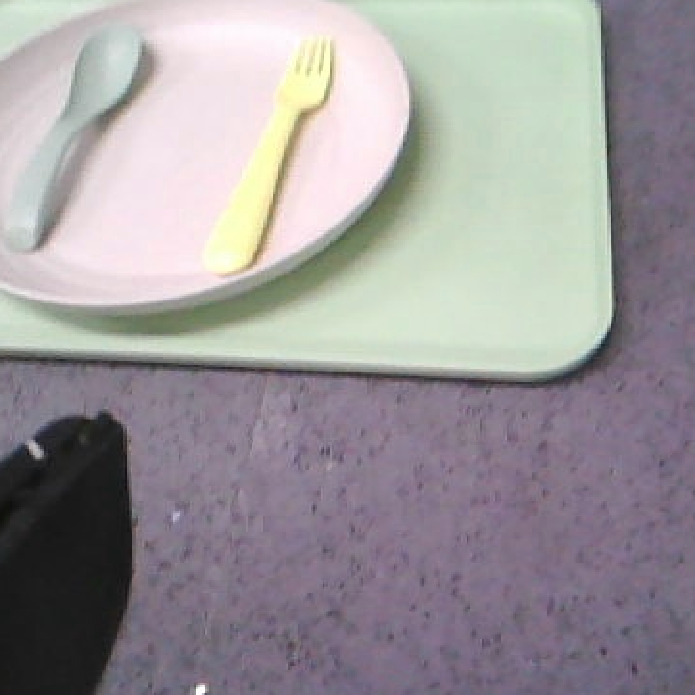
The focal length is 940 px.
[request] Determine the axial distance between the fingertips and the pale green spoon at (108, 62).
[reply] About 0.393 m.
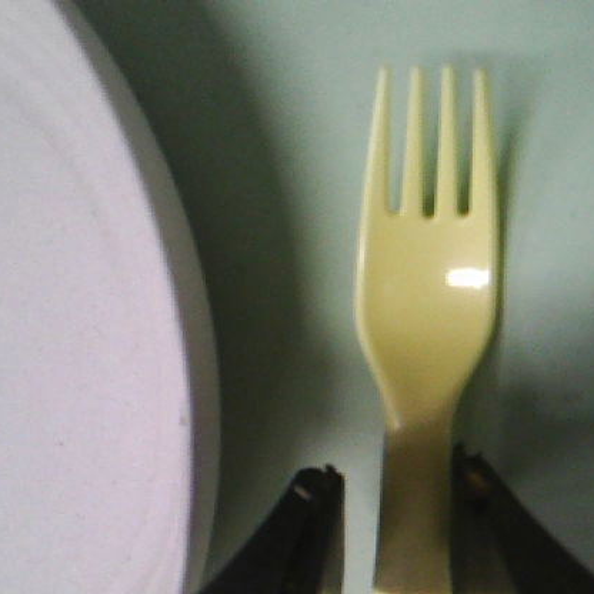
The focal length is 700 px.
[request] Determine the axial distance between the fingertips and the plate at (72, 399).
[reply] About 0.055 m.
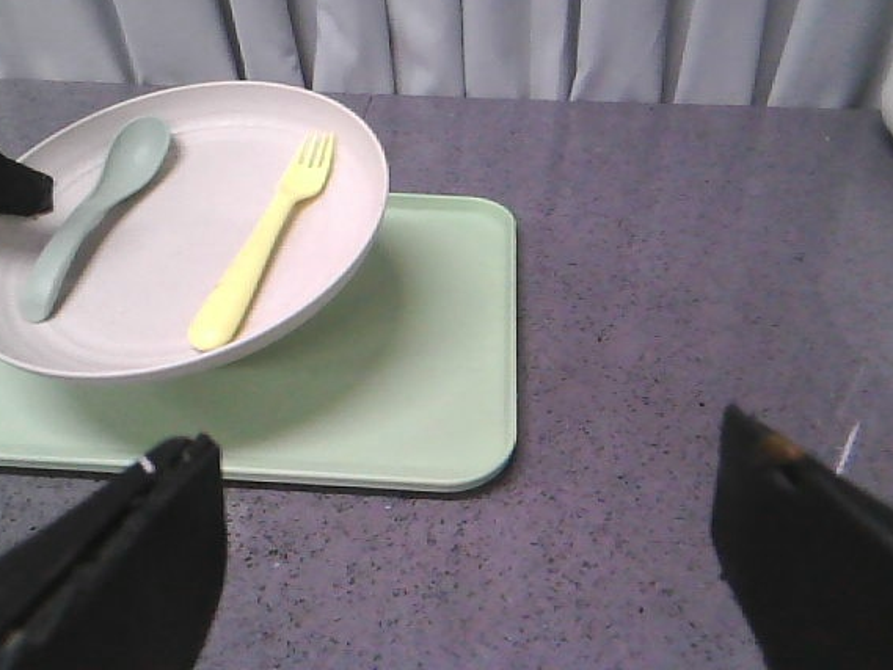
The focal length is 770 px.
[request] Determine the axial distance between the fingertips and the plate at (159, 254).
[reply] About 0.312 m.
